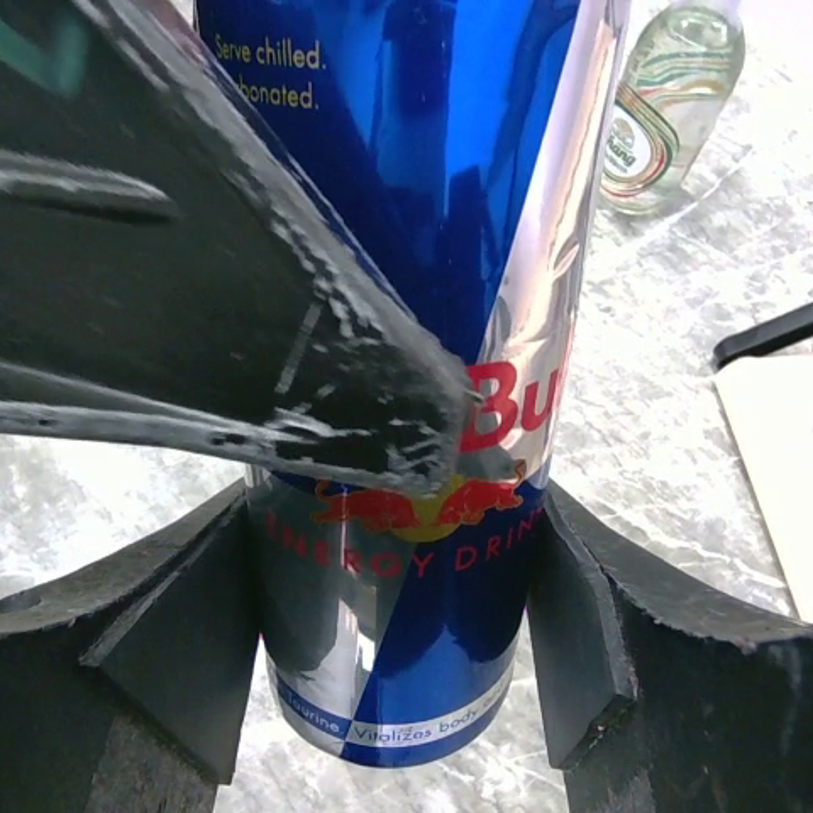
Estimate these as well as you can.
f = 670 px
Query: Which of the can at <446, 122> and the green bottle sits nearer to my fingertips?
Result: The can sits closer.
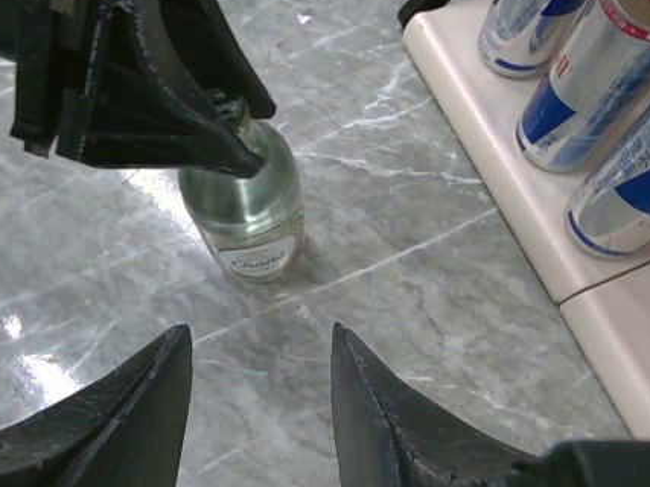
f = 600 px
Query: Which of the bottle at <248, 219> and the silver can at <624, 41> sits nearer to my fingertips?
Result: The bottle sits closer.
